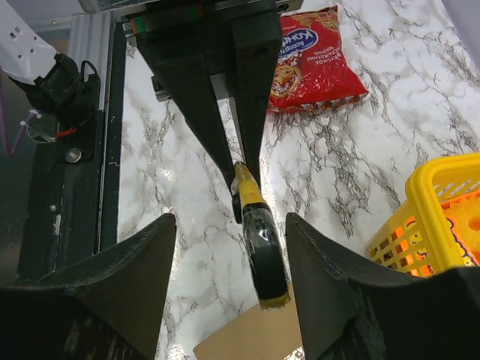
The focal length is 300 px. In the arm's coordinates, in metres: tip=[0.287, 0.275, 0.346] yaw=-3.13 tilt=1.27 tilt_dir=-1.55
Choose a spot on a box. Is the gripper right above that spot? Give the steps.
Box: pixel (265, 335)
Where the gripper would land: (243, 276)
Offset right in the picture ≈ 0.028 m
Offset up in the picture ≈ -0.077 m
Picture right, in the arm's axes = (cos(yaw), sin(yaw)) = (cos(-3.13), sin(-3.13)) = (-1.000, -0.012)
Picture up, in the arm's axes = (-sin(yaw), cos(yaw)) = (0.012, -1.000)
Move = offset right * picture right + offset up * picture up = 0.028 * (-1.000, -0.012) + (-0.077) * (0.012, -1.000) = (-0.029, 0.077) m
Goal = tip + move = (0.287, 0.275) + (-0.029, 0.077) = (0.258, 0.352) m
Length of the move = sqrt((-0.029)^2 + 0.077^2) = 0.082 m
Lined up (within 0.02 m)? 0.082 >= 0.02, so no
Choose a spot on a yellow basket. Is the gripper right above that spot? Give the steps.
Yellow basket: pixel (415, 244)
Where the gripper would land: (243, 276)
Offset right in the picture ≈ 0.175 m
Offset up in the picture ≈ 0.013 m
Picture right, in the arm's axes = (cos(yaw), sin(yaw)) = (cos(-3.13), sin(-3.13)) = (-1.000, -0.012)
Picture up, in the arm's axes = (-sin(yaw), cos(yaw)) = (0.012, -1.000)
Move = offset right * picture right + offset up * picture up = 0.175 * (-1.000, -0.012) + 0.013 * (0.012, -1.000) = (-0.175, -0.015) m
Goal = tip + move = (0.287, 0.275) + (-0.175, -0.015) = (0.112, 0.260) m
Length of the move = sqrt((-0.175)^2 + (-0.015)^2) = 0.176 m
Lined up (within 0.02 m)? 0.176 >= 0.02, so no
